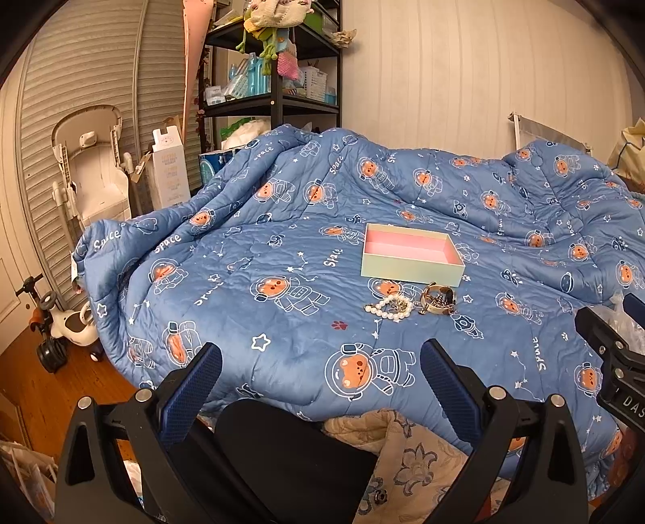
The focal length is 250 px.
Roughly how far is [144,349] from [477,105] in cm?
187.8

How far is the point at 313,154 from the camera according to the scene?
67.7 cm

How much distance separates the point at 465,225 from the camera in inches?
27.27

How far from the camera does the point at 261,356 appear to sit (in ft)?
0.978

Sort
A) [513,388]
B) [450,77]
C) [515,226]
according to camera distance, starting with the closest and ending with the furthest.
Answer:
[513,388] < [515,226] < [450,77]

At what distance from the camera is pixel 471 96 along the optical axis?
3.398 feet

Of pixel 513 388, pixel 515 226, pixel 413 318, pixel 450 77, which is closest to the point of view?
pixel 513 388

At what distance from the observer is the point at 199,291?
0.396 m

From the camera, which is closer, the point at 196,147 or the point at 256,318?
the point at 256,318

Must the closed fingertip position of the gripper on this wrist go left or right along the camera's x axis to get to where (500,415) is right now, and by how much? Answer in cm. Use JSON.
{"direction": "right", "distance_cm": 5.3}

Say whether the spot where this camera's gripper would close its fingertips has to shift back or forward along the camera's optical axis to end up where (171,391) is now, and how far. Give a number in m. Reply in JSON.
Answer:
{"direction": "back", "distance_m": 0.063}

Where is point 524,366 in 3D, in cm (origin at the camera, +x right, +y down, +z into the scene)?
(30.5, 14.3, 25.7)

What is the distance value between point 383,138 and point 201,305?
61.41 inches

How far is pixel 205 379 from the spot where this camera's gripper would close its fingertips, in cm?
6.5

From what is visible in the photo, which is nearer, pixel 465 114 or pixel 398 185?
pixel 398 185

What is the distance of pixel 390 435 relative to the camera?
17.9 cm

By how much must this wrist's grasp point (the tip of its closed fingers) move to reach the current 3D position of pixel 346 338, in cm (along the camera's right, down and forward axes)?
(3.4, 5.4, 19.1)

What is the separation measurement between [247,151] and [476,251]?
74.6 centimetres

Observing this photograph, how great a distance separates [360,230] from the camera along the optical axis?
625 mm

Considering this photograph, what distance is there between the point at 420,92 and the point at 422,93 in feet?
0.055

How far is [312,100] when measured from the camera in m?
1.069

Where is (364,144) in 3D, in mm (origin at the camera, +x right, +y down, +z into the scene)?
(140, -420, 731)

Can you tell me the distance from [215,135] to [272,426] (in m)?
2.298

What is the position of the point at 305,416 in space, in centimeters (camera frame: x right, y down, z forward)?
(-2.1, 18.2, 27.2)

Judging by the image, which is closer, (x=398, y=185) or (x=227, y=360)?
(x=227, y=360)

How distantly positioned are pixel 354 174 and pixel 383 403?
66.6 centimetres

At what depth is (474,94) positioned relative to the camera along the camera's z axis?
3.332 feet
